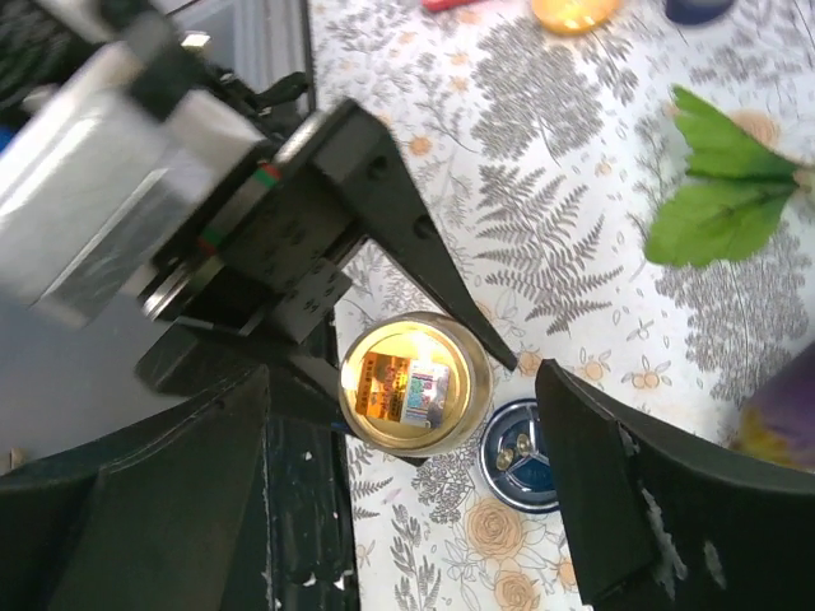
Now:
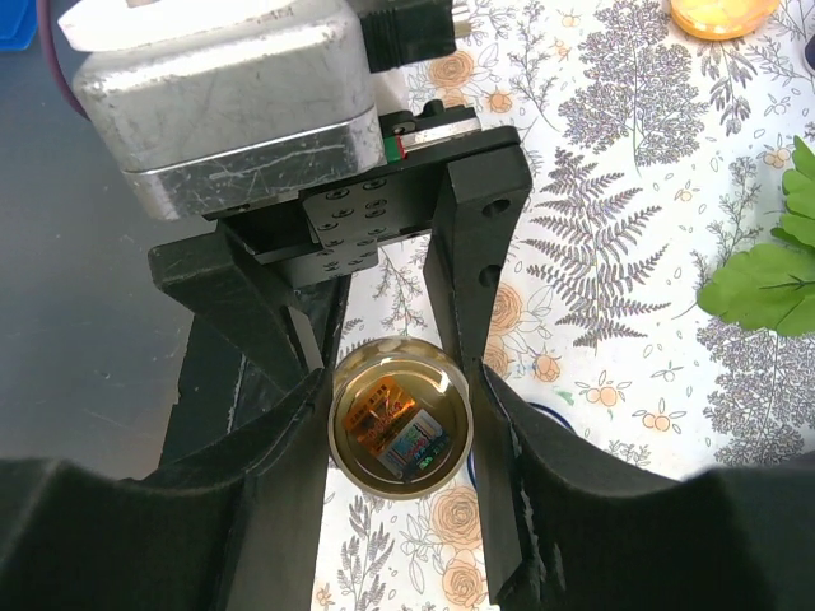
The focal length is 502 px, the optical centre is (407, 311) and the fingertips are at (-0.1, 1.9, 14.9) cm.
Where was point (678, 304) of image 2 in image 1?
[629, 266]
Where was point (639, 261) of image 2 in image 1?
[582, 239]
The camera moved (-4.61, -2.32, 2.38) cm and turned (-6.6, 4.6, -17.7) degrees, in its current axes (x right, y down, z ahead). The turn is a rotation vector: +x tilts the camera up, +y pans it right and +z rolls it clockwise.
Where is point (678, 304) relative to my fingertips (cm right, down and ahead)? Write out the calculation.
Same point in image 1: (629, 266)
Lens distortion: small
With the camera's turn undone = (629, 266) rotated by (6.6, -4.6, 17.7) degrees = (596, 273)
Disparity in x = 596 - 678 = -82 px
Pixels from centre = 596 - 407 = 189 px
Depth = (focal length * move right - pixels from centre * move ahead) / disparity = (502 * (-4.61) - 189 * 2.38) / (-82) = (-2314.22 - 449.82) / (-82) = -2764.04 / (-82) = 33.7 cm
Right of the camera = (x - centre x) * depth / focal length = (678 - 407) * 33.7 / 502 = 18.2 cm
Down from the camera = (y - centre y) * depth / focal length = (304 - 311) * 33.7 / 502 = -0.5 cm
Offset = (right, down, depth) - fingertips = (18.2, -0.5, 33.7) - (-0.1, 1.9, 14.9) = (18.3, -2.4, 18.8) cm
Between the fingers? no
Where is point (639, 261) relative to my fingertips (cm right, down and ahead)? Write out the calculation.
Same point in image 1: (582, 239)
Lens distortion: small
With the camera's turn undone = (582, 239) rotated by (6.6, -4.6, 17.7) degrees = (563, 233)
Disparity in x = 563 - 639 = -76 px
Pixels from centre = 563 - 407 = 156 px
Depth = (focal length * move right - pixels from centre * move ahead) / disparity = (502 * (-4.61) - 156 * 2.38) / (-76) = (-2314.22 - 371.28) / (-76) = -2685.5 / (-76) = 35.3 cm
Right of the camera = (x - centre x) * depth / focal length = (639 - 407) * 35.3 / 502 = 16.3 cm
Down from the camera = (y - centre y) * depth / focal length = (261 - 311) * 35.3 / 502 = -3.5 cm
Offset = (right, down, depth) - fingertips = (16.3, -3.5, 35.3) - (-0.1, 1.9, 14.9) = (16.4, -5.4, 20.4) cm
Between the fingers? no
